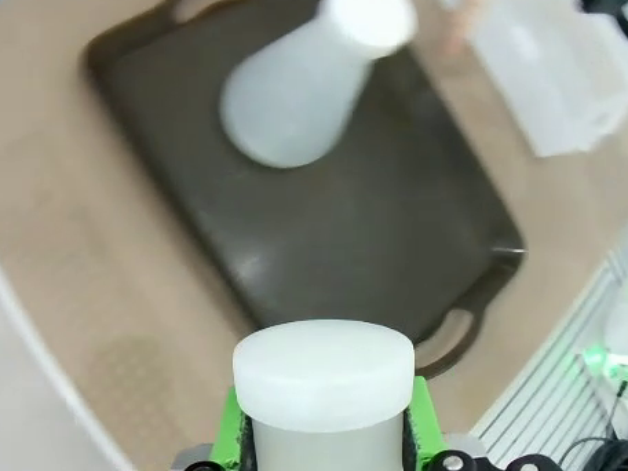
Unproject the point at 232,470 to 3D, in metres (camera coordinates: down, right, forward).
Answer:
(0.055, -0.019, 0.107)

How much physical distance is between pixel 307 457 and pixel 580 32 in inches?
27.48

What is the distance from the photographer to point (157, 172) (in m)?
0.383

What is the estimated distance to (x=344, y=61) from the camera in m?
0.298

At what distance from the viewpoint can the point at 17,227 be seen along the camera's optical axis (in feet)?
1.097

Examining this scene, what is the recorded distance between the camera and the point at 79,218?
0.356 m

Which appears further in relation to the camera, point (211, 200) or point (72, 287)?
point (211, 200)

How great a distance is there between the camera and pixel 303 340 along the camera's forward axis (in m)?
0.138

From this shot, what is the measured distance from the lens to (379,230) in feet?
1.512

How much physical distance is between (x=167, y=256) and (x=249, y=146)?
112 mm

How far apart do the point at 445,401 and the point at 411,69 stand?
0.333m

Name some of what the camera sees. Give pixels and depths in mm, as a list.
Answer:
- dark tray (419,230): 481 mm

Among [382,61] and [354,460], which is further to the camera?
[382,61]

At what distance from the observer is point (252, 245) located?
1.339ft

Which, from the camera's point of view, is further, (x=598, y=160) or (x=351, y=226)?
(x=598, y=160)

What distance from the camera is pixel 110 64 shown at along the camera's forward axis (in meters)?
0.377

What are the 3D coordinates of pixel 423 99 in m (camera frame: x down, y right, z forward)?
(-0.139, 0.111, 0.488)

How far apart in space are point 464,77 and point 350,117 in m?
0.173
